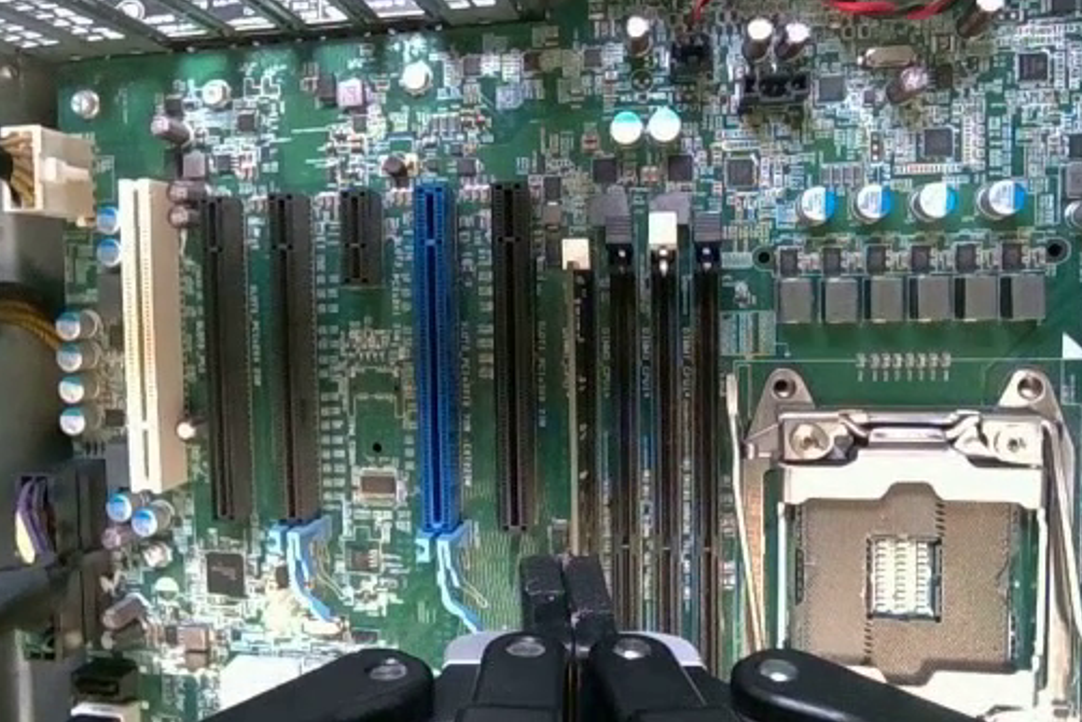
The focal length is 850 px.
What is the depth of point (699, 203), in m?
0.213
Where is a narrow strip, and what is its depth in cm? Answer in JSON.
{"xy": [583, 417], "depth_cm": 21.9}
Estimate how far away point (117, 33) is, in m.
0.225
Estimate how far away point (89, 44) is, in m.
0.232
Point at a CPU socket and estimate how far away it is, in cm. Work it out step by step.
Location: (904, 567)
Edge pixels: (755, 554), (1074, 554)
Span in the image = 1074 - 755 = 319 px
Actual span ≈ 7.2 cm
Distance from the camera = focal length × actual span / span in the image = 850 × 7.2 / 319 = 19.2 cm
